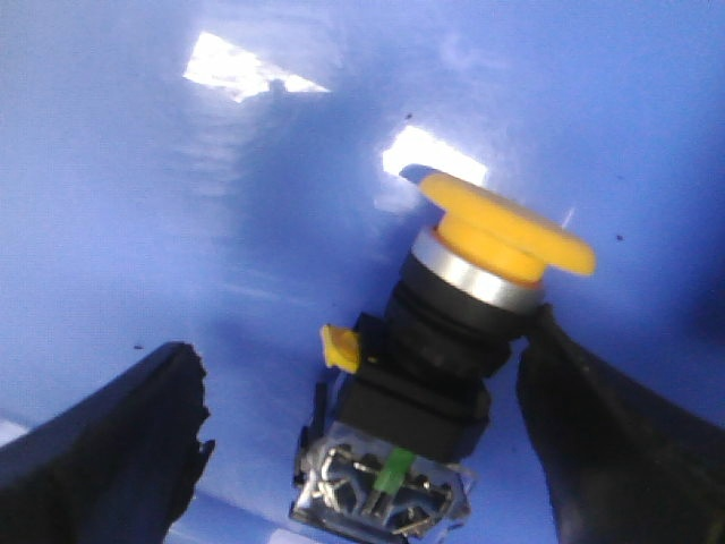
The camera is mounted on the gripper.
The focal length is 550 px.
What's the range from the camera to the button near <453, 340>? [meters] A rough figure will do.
0.11m.

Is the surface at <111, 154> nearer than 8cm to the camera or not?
no

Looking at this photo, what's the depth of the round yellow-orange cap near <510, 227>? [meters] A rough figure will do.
Around 0.10m.

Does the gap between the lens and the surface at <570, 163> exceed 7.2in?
no

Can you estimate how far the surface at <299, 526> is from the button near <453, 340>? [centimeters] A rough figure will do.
About 8cm apart.

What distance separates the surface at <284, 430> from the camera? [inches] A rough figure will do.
6in.

